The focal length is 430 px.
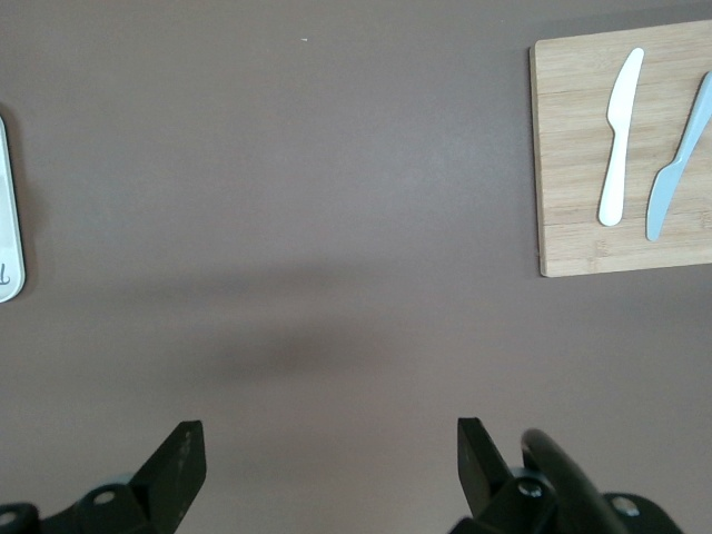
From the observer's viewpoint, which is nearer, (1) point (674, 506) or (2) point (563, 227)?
(2) point (563, 227)

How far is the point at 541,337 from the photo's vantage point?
47.1cm

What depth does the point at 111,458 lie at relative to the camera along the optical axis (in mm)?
503

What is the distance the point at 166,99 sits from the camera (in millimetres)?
450

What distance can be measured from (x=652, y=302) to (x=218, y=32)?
1.776ft

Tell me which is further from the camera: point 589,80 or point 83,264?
point 83,264

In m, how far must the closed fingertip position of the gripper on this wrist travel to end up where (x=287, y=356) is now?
0.327

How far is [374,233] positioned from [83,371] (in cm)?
36.8

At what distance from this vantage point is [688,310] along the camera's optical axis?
0.462 metres

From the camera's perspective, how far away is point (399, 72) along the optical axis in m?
0.440

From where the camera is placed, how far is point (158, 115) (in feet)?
1.484

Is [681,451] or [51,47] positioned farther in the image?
[681,451]

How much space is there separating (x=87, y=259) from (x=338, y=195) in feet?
0.947

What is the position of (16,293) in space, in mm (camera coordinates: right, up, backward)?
(-381, -27, -474)

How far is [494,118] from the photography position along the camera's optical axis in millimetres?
443

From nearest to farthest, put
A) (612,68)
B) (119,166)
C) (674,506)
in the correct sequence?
(612,68) < (119,166) < (674,506)

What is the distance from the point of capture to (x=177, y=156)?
1.500ft

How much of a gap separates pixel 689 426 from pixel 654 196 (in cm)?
26.4

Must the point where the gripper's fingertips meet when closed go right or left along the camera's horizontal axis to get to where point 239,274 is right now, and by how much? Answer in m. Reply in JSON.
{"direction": "left", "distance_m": 0.119}

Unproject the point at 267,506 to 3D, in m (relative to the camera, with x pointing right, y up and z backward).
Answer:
(-0.108, -0.281, -0.505)

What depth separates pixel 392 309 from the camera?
471 millimetres

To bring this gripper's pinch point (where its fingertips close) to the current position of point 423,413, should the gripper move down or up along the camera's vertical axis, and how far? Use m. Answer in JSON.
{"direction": "down", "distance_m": 0.103}

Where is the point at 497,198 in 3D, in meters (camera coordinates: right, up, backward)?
(0.147, 0.074, -0.453)

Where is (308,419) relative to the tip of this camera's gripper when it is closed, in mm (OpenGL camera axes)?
(-46, -113, -326)

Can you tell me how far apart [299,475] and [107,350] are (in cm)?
26.3

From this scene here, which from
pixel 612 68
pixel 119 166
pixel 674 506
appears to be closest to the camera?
pixel 612 68

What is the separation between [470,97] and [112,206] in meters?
0.398
